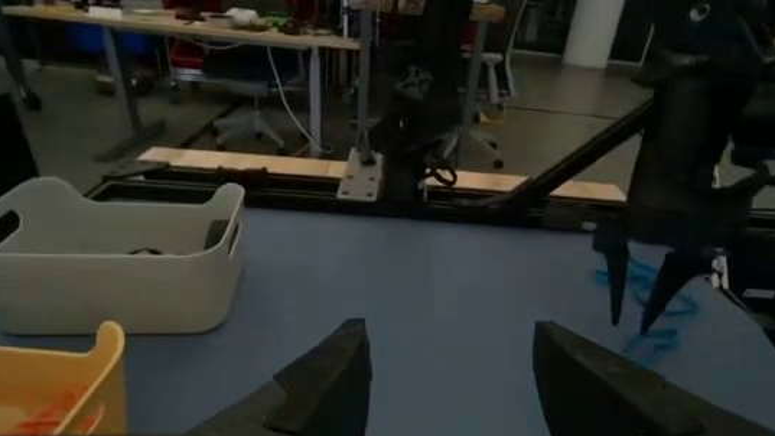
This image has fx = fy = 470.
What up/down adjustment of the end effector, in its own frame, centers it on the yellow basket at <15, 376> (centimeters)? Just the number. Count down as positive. 11.4
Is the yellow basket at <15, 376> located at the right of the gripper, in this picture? No
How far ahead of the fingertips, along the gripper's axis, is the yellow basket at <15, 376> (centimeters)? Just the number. 15.8
